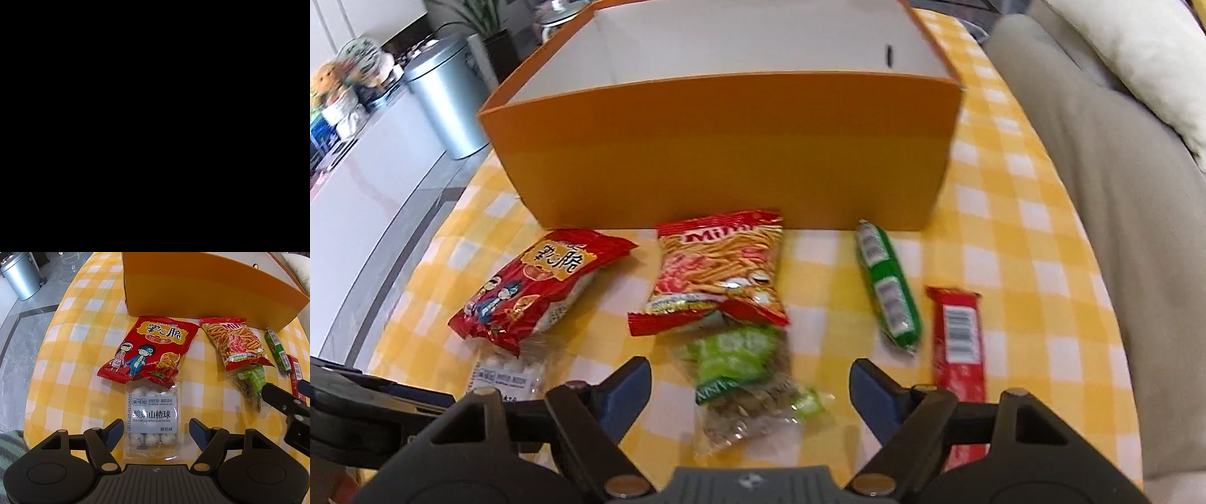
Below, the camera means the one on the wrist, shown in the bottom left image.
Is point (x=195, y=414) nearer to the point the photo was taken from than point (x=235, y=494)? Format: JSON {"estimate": false}
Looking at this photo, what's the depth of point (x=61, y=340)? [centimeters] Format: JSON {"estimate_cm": 20.3}
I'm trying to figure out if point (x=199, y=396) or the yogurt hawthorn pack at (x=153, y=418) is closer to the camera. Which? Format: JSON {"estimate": "yogurt hawthorn pack at (x=153, y=418)"}
